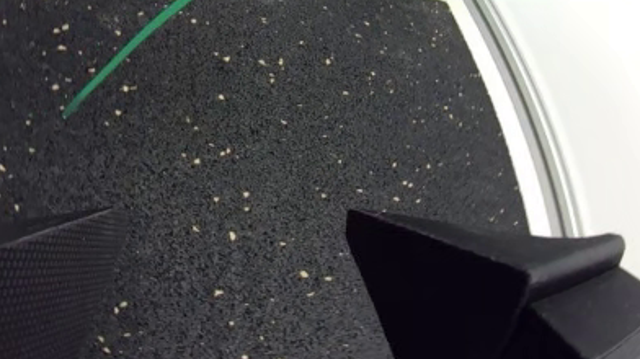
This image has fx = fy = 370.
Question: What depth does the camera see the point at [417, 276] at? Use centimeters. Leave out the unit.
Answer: 8.6

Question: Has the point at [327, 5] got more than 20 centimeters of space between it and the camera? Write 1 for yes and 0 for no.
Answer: 1

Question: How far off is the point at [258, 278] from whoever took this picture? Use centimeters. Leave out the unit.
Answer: 25.1

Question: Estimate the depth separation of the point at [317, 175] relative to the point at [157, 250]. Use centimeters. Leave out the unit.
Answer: 7.3

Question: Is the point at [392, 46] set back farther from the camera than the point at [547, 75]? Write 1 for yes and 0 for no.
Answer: 0

